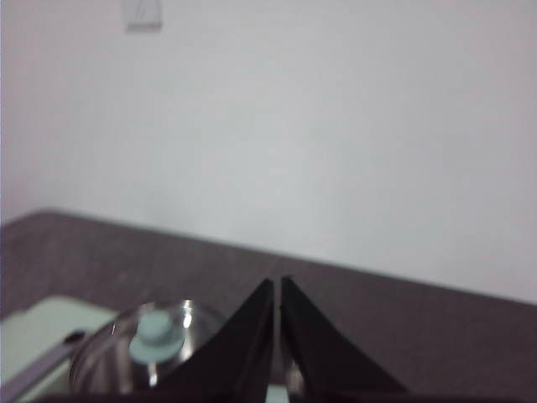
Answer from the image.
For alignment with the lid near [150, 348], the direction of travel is left.
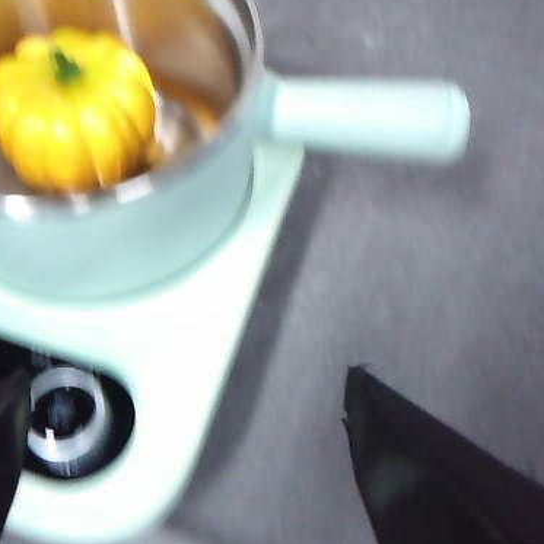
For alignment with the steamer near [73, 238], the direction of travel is left.
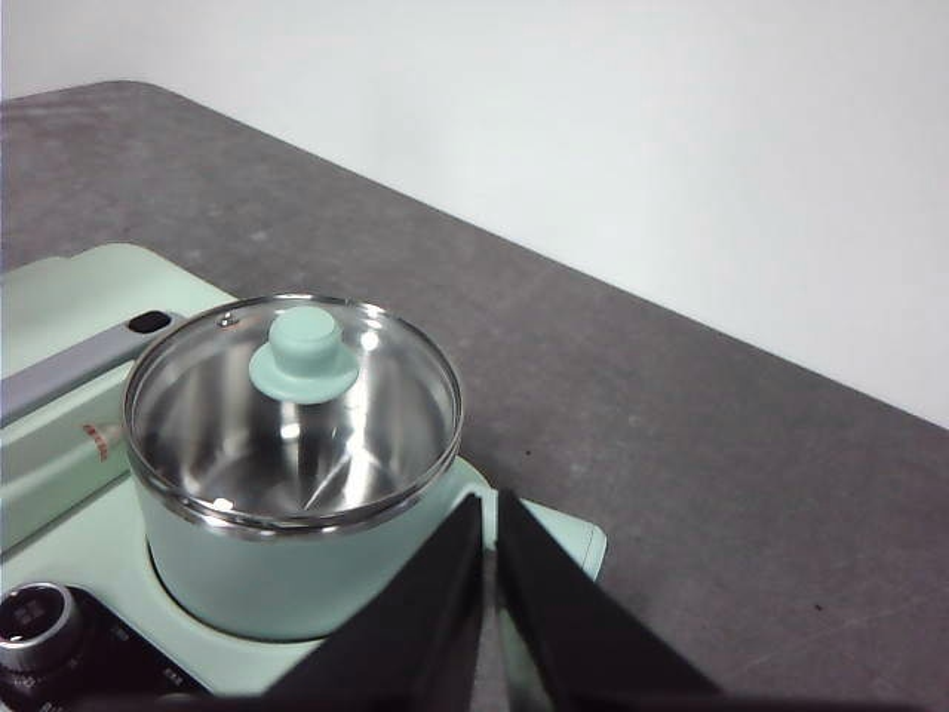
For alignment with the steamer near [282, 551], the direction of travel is left.
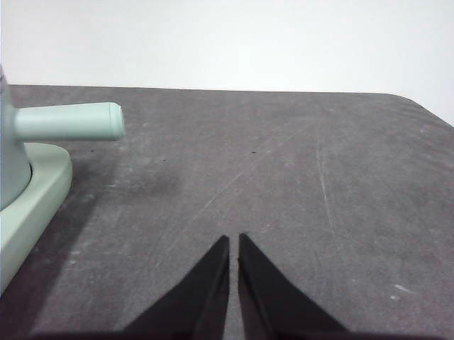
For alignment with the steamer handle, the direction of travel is left.
